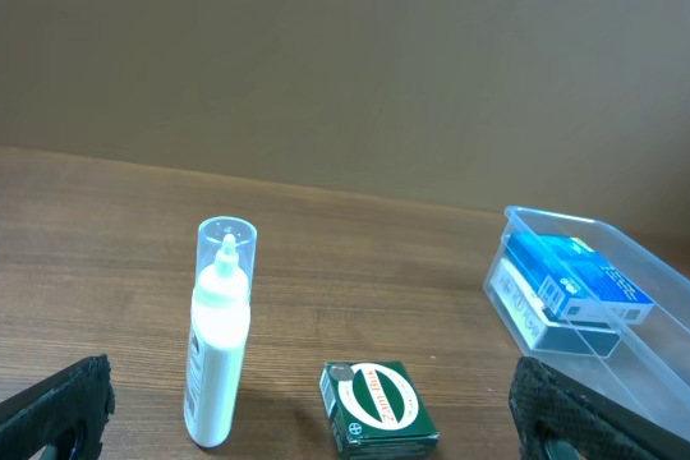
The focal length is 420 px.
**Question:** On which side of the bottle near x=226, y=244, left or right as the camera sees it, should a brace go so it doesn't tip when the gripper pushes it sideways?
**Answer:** left

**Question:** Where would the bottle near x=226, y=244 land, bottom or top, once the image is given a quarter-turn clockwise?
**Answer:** top

